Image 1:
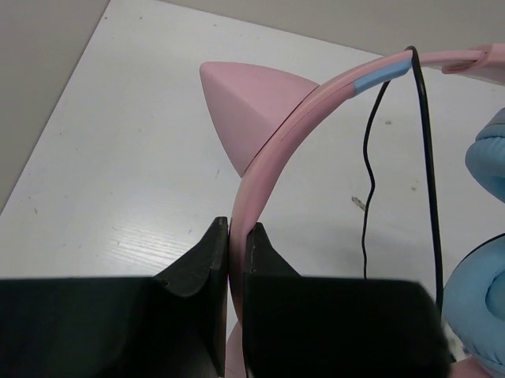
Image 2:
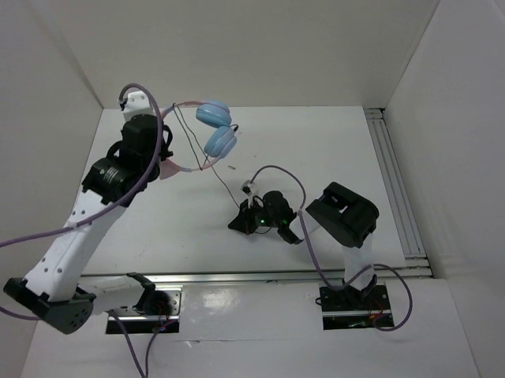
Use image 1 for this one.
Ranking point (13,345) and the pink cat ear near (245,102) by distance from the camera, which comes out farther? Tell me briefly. Looks like the pink cat ear near (245,102).
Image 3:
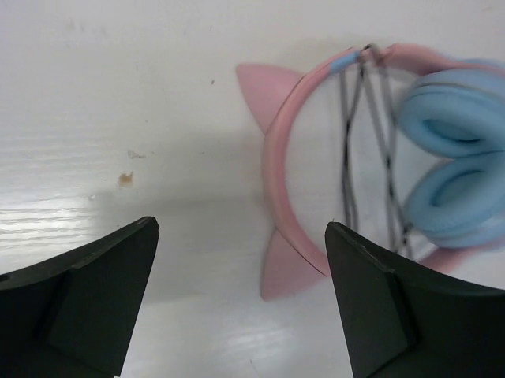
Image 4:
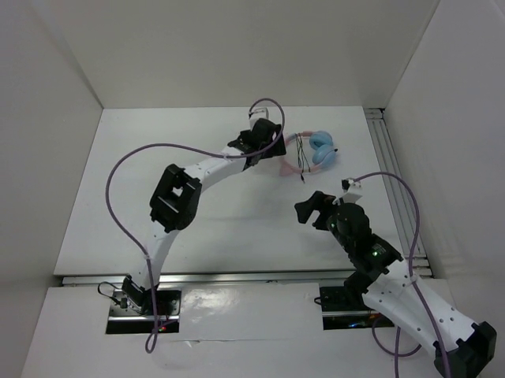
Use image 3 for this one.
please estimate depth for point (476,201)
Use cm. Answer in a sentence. The depth is 20.9 centimetres.
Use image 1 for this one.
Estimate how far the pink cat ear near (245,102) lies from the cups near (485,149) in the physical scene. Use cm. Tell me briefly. About 11.2 centimetres, straight-line.
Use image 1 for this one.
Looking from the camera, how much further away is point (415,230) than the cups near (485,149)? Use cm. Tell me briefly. Something like 36.4 centimetres.
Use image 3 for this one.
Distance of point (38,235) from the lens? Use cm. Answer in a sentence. It's 18.2 centimetres away.
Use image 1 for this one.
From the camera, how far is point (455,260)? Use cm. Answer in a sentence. It's 49.3 centimetres away.
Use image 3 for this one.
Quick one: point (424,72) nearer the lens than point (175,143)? no
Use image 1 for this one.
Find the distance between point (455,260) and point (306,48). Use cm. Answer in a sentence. They're about 45.7 centimetres apart.
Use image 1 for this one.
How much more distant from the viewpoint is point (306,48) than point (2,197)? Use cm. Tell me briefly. Close to 12.1 centimetres.
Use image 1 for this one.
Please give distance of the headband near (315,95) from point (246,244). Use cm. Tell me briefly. Around 6.1 centimetres.
